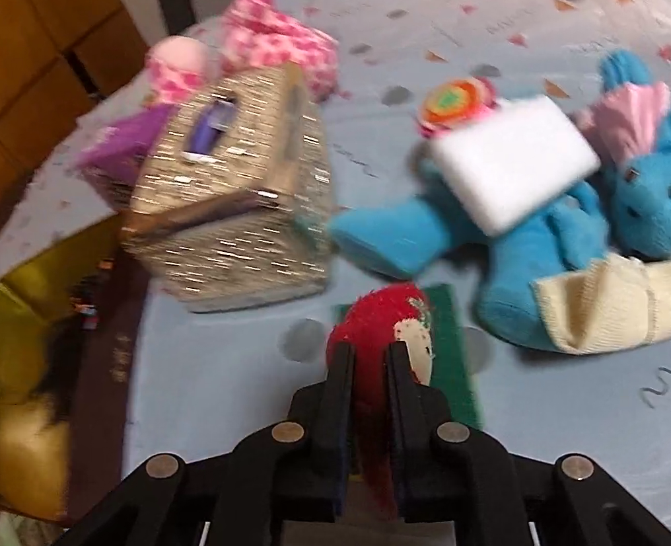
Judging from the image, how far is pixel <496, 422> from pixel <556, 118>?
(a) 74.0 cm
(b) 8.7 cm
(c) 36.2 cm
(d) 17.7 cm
(d) 17.7 cm
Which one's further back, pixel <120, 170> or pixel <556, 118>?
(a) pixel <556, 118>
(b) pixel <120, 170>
(b) pixel <120, 170>
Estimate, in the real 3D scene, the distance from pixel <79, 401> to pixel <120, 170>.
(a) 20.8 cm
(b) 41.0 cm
(a) 20.8 cm
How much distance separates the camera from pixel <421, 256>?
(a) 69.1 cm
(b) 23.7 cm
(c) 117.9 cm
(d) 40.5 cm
(b) 23.7 cm
